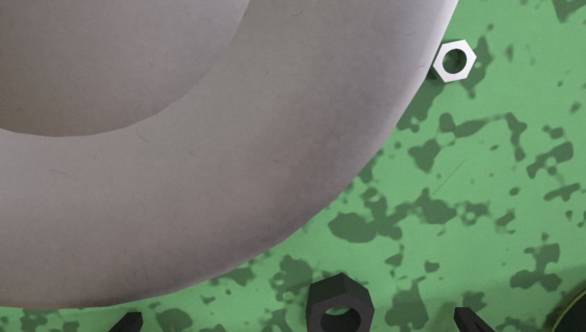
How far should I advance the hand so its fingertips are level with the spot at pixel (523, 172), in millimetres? 7mm or so.
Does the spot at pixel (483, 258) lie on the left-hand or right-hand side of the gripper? The answer is right.
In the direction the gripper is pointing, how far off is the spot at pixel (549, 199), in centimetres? 0.7cm or so.
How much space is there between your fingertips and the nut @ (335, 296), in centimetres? About 1.7cm.
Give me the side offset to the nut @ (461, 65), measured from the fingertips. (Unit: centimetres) It comes to 4.2cm to the right.
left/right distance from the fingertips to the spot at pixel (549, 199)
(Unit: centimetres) About 7.7cm to the right, I think.
